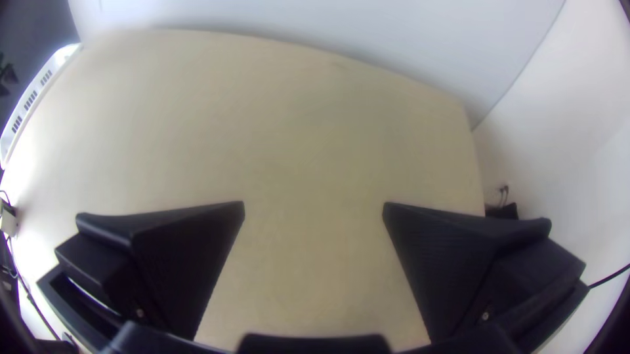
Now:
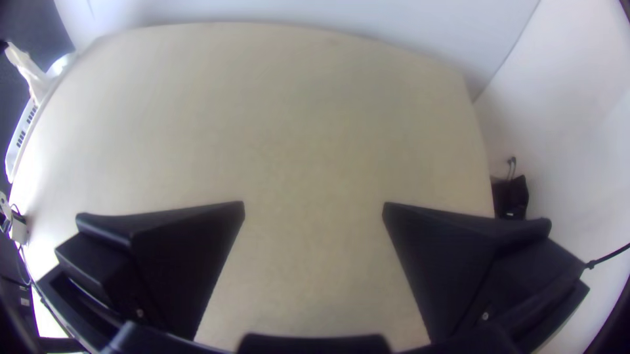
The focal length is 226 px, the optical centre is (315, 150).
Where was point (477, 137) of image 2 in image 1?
[475, 172]
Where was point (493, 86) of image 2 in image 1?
[492, 117]
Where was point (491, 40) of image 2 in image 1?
[494, 72]
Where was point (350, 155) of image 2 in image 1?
[351, 188]
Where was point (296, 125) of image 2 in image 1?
[300, 153]
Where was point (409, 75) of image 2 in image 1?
[413, 106]
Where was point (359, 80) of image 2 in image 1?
[364, 110]
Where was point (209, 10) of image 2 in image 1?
[216, 18]
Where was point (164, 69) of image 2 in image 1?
[166, 77]
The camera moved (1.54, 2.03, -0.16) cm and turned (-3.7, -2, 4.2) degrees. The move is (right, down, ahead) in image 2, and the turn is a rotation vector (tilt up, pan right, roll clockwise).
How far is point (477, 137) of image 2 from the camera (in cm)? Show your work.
In image 1: (475, 172)
Lens distortion: too large to triangulate
Depth by eye: about 33.5 cm
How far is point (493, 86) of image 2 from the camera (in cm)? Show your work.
In image 1: (492, 117)
Lens distortion: too large to triangulate
Depth by eye: about 62.6 cm
